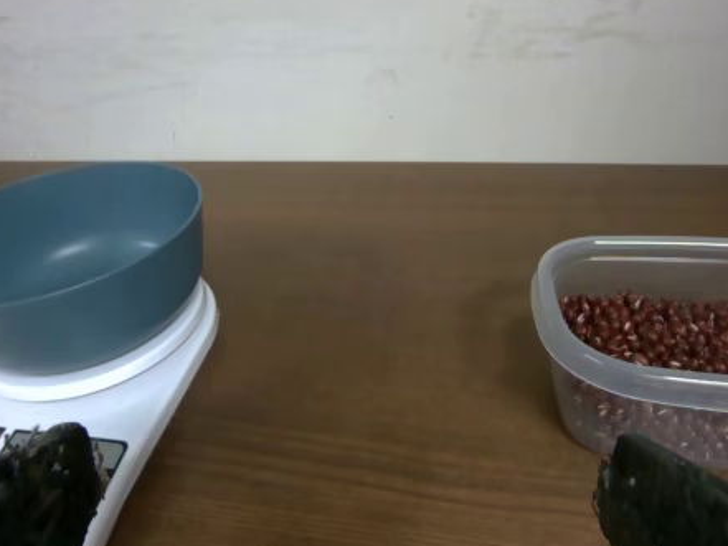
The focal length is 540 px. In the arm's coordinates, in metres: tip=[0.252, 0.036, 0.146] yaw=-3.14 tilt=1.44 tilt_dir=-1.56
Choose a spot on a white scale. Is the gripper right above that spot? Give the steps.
White scale: pixel (119, 398)
Going straight down, the gripper lands: below the picture
Gap right in the picture ≈ -0.143 m
Gap up in the picture ≈ 0.148 m
Picture right, in the arm's axes = (cos(yaw), sin(yaw)) = (cos(-3.14), sin(-3.14)) = (-1.000, -0.002)
Picture up, in the arm's axes = (-sin(yaw), cos(yaw)) = (0.002, -1.000)
Move = gap right × picture right + gap up × picture up = -0.143 × (-1.000, -0.002) + 0.148 × (0.002, -1.000) = (0.143, -0.148) m
New position = tip + move = (0.252, 0.036) + (0.143, -0.148) = (0.395, -0.112) m
Distance to move = √(0.143² + (-0.148)²) = 0.206 m
Lined up (within 0.02 m)? 0.206 ≥ 0.02, so no
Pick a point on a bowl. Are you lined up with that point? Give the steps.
Bowl: pixel (47, 276)
Going straight down, the gripper lands: below the picture
Gap right in the picture ≈ -0.223 m
Gap up in the picture ≈ 0.240 m
Picture right, in the arm's axes = (cos(yaw), sin(yaw)) = (cos(-3.14), sin(-3.14)) = (-1.000, -0.002)
Picture up, in the arm's axes = (-sin(yaw), cos(yaw)) = (0.002, -1.000)
Move = gap right × picture right + gap up × picture up = -0.223 × (-1.000, -0.002) + 0.240 × (0.002, -1.000) = (0.223, -0.240) m
New position = tip + move = (0.252, 0.036) + (0.223, -0.240) = (0.475, -0.204) m
Distance to move = √(0.223² + (-0.240)²) = 0.328 m
Lined up (within 0.02 m)? 0.328 ≥ 0.02, so no
